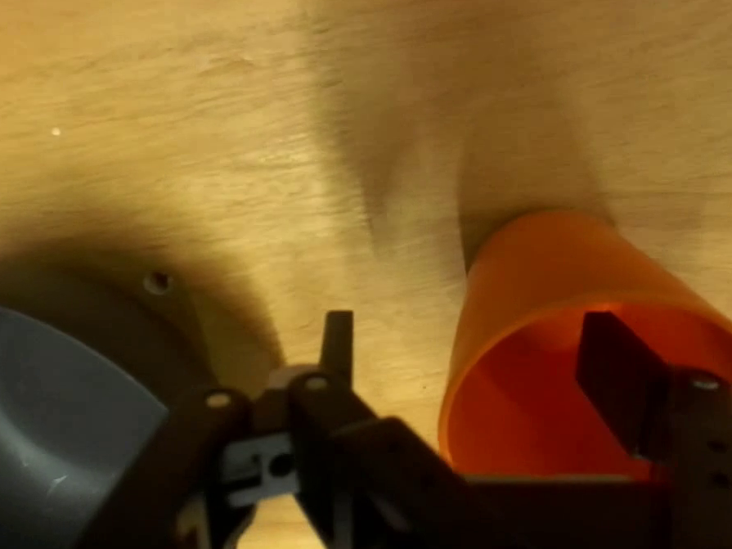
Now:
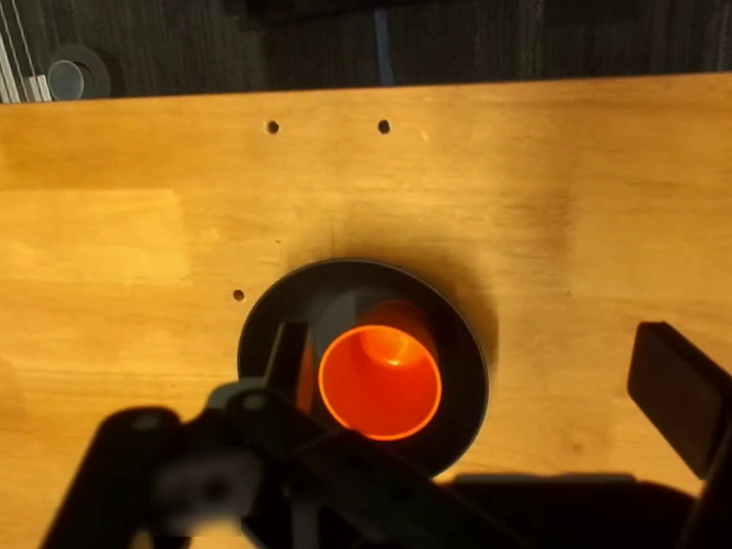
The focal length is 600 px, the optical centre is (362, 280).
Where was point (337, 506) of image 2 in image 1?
on the gripper
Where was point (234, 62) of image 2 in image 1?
out of view
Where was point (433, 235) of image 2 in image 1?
[88, 161]
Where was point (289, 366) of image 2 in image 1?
on the gripper
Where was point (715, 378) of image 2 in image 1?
on the gripper
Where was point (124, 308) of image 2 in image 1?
out of view
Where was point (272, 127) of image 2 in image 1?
out of view
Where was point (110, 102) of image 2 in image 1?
out of view
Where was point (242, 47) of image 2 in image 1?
out of view
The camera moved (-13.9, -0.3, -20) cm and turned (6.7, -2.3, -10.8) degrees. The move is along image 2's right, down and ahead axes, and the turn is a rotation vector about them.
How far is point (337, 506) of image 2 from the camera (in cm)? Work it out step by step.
In image 1: it moves with the camera, so can't triangulate
Depth by eye ≈ 8.6 cm
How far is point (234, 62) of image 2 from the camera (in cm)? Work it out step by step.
In image 1: out of view, so can't triangulate
Depth by eye ≈ 126.2 cm
